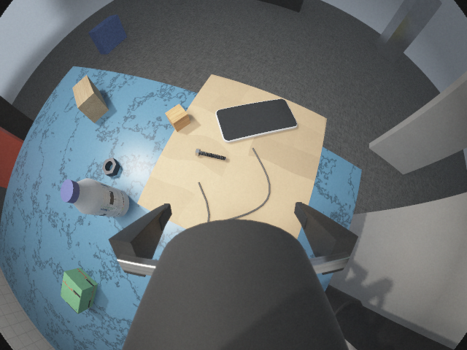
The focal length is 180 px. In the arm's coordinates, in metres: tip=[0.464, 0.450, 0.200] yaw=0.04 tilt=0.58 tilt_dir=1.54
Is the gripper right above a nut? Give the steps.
Nut: at (108, 165)
Spot straight below the gripper: (229, 214)
Error right in the image ≈ -0.245 m
Error up in the image ≈ 0.087 m
Image right, in the arm's axes = (cos(yaw), sin(yaw)) = (cos(0.04), sin(0.04)) = (0.999, 0.040)
Image up, in the arm's axes = (-sin(yaw), cos(yaw)) = (-0.040, 0.999)
Move = error right × image right + error up × image up = -0.245 × (0.999, 0.040) + 0.087 × (-0.040, 0.999) = (-0.248, 0.077) m
Goal = tip + move = (0.464, 0.450) + (-0.248, 0.077) = (0.216, 0.527) m
Distance to move = √((-0.248)² + 0.077²) = 0.260 m
Lined up (within 0.02 m)? 0.260 ≥ 0.02, so no
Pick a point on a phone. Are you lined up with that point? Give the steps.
Phone: at (255, 119)
Spot straight below the gripper: (229, 214)
Error right in the image ≈ 0.051 m
Error up in the image ≈ 0.178 m
Image right, in the arm's axes = (cos(yaw), sin(yaw)) = (cos(0.04), sin(0.04)) = (0.999, 0.040)
Image up, in the arm's axes = (-sin(yaw), cos(yaw)) = (-0.040, 0.999)
Move = error right × image right + error up × image up = 0.051 × (0.999, 0.040) + 0.178 × (-0.040, 0.999) = (0.044, 0.180) m
Goal = tip + move = (0.464, 0.450) + (0.044, 0.180) = (0.508, 0.630) m
Distance to move = √(0.044² + 0.180²) = 0.185 m
Lined up (within 0.02 m)? 0.185 ≥ 0.02, so no
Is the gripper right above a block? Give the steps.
Block: at (178, 117)
Spot straight below the gripper: (229, 214)
Error right in the image ≈ -0.092 m
Error up in the image ≈ 0.168 m
Image right, in the arm's axes = (cos(yaw), sin(yaw)) = (cos(0.04), sin(0.04)) = (0.999, 0.040)
Image up, in the arm's axes = (-sin(yaw), cos(yaw)) = (-0.040, 0.999)
Move = error right × image right + error up × image up = -0.092 × (0.999, 0.040) + 0.168 × (-0.040, 0.999) = (-0.099, 0.164) m
Goal = tip + move = (0.464, 0.450) + (-0.099, 0.164) = (0.365, 0.614) m
Distance to move = √((-0.099)² + 0.164²) = 0.192 m
Lined up (within 0.02 m)? 0.192 ≥ 0.02, so no
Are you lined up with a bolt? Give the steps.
Bolt: at (209, 154)
Spot straight below the gripper: (229, 214)
Error right in the image ≈ -0.035 m
Error up in the image ≈ 0.103 m
Image right, in the arm's axes = (cos(yaw), sin(yaw)) = (cos(0.04), sin(0.04)) = (0.999, 0.040)
Image up, in the arm's axes = (-sin(yaw), cos(yaw)) = (-0.040, 0.999)
Move = error right × image right + error up × image up = -0.035 × (0.999, 0.040) + 0.103 × (-0.040, 0.999) = (-0.039, 0.101) m
Goal = tip + move = (0.464, 0.450) + (-0.039, 0.101) = (0.425, 0.551) m
Distance to move = √((-0.039)² + 0.101²) = 0.108 m
Lined up (within 0.02 m)? 0.108 ≥ 0.02, so no
